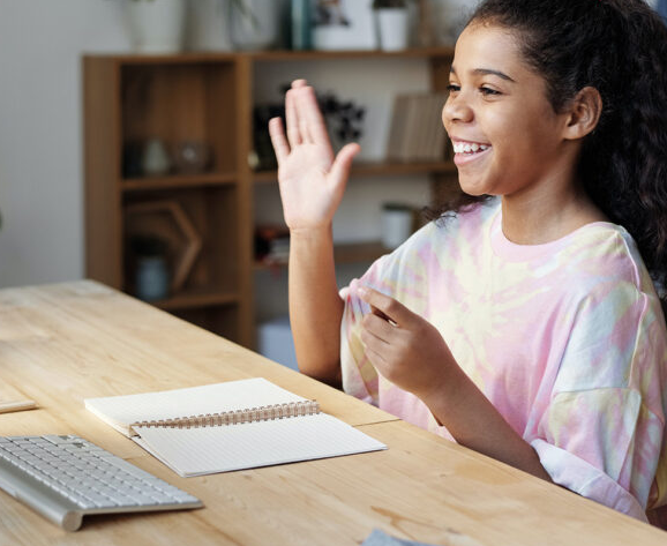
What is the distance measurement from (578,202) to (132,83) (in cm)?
266

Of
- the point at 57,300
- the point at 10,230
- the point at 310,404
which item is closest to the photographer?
the point at 310,404

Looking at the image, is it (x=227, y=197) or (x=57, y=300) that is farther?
(x=227, y=197)

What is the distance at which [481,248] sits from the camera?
1.74 meters

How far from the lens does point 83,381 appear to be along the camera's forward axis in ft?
5.37

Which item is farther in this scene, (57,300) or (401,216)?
(401,216)

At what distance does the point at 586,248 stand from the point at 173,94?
9.10 ft

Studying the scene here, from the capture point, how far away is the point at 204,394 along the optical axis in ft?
5.04

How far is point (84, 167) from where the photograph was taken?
3945 mm

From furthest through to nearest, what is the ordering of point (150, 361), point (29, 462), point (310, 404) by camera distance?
point (150, 361), point (310, 404), point (29, 462)

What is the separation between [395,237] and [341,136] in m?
0.42

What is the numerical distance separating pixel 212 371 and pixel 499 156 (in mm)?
509

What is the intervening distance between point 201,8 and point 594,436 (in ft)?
9.89

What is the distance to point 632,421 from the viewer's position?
1.41m

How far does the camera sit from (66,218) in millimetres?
3945

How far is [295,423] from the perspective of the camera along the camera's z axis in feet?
4.66

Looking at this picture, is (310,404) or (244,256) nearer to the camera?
(310,404)

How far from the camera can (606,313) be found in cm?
147

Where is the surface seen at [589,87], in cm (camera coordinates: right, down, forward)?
(34, -25, 157)

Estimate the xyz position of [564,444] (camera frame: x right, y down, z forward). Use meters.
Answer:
(0.28, 0.21, 1.42)

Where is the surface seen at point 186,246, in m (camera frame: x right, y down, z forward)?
(-0.52, -0.09, 4.09)

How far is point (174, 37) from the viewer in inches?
152

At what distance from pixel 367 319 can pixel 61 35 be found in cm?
275
